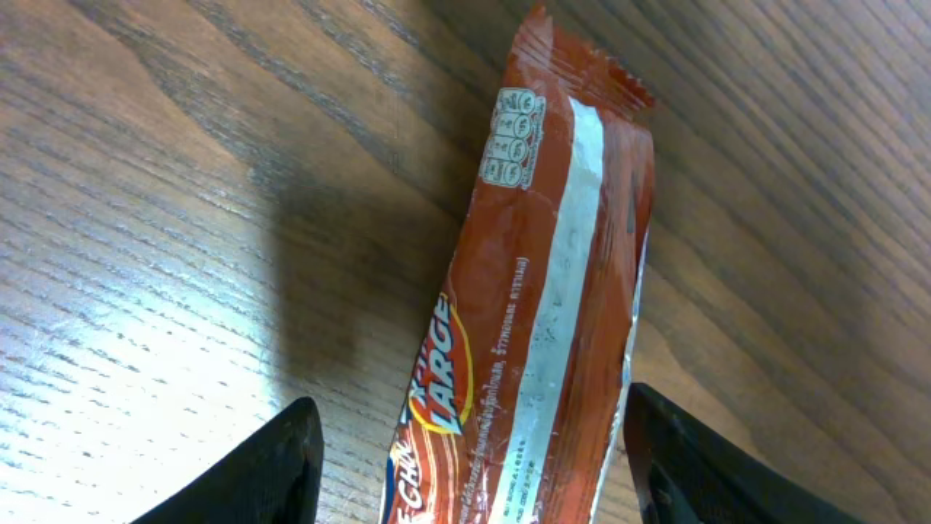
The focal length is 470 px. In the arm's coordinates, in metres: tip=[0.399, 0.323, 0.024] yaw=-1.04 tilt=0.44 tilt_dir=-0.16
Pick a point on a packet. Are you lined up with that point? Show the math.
Packet: pixel (509, 422)
Where the gripper would land: (460, 433)
Error right in the picture ≈ 0.006 m
Error up in the picture ≈ 0.006 m
Picture right, in the arm's axes = (cos(yaw), sin(yaw)) = (cos(-1.04), sin(-1.04)) = (0.506, -0.862)
Picture up, in the arm's axes = (-sin(yaw), cos(yaw)) = (0.862, 0.506)
Move = error right × picture right + error up × picture up = 0.006 × (0.506, -0.862) + 0.006 × (0.862, 0.506) = (0.008, -0.002) m
Target = tip + move = (0.399, 0.323) + (0.008, -0.002) = (0.407, 0.321) m
Distance to move = √(0.008² + (-0.002)²) = 0.008 m
Lined up (within 0.02 m)? 0.008 < 0.02, so yes
